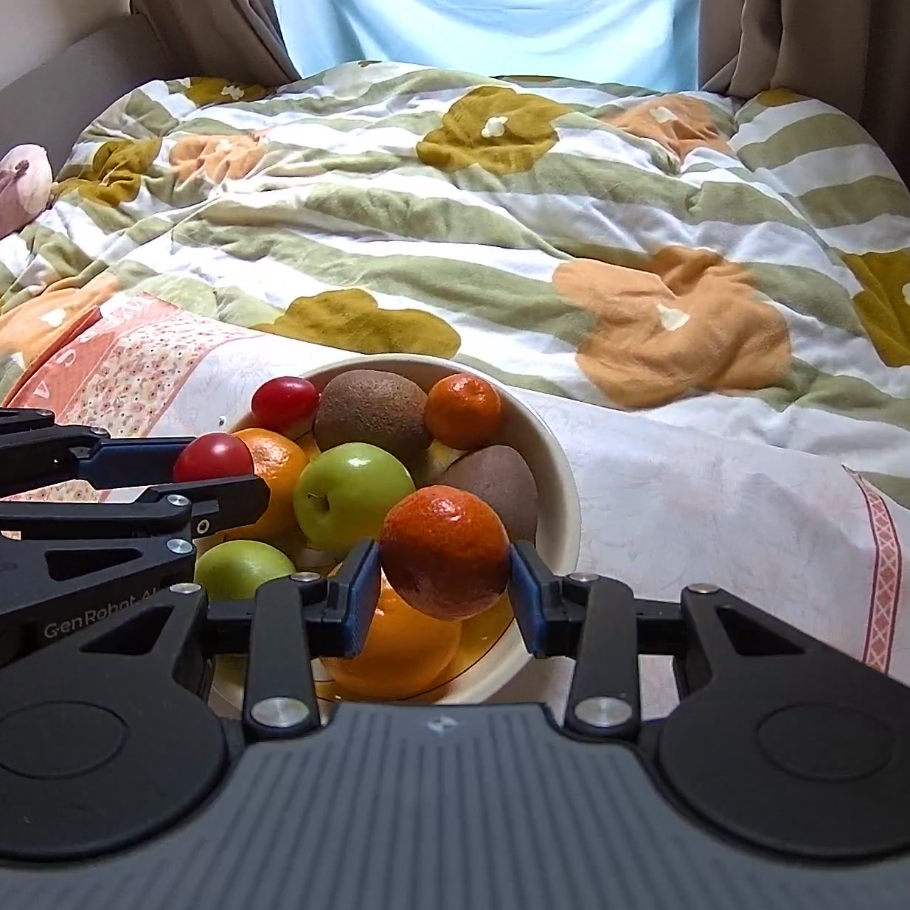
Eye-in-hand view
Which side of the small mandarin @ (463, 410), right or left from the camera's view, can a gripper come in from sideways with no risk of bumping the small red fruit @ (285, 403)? Right
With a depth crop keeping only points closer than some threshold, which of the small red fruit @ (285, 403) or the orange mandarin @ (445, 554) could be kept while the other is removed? The orange mandarin
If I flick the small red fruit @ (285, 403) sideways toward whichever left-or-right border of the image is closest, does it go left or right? Left
